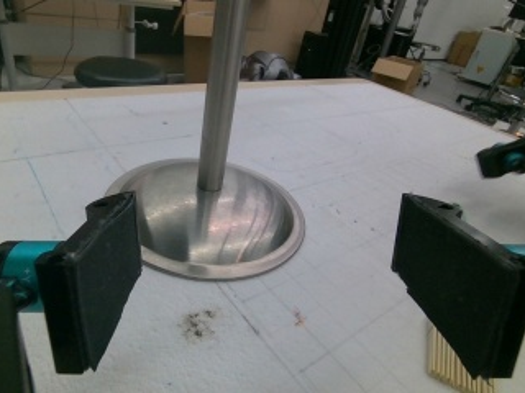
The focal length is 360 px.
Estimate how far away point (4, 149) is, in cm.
29.8
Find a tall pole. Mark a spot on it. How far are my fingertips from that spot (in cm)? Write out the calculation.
Where the fingertips would meet: at (263, 220), depth ≈ 11.4 cm
Tall pole: at (214, 138), depth ≈ 23.5 cm
Ahead = object depth - fingertip depth = 23.5 - 11.4 = 12.1 cm
Right of the fingertips ≈ -2.2 cm
Down from the fingertips ≈ -4.6 cm
Total distance = sqrt(ahead^2 + right^2 + down^2) = sqrt(12.1^2 + (-2.2)^2 + (-4.6)^2) = 13.1 cm
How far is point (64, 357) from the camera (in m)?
0.068
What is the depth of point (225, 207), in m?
0.256
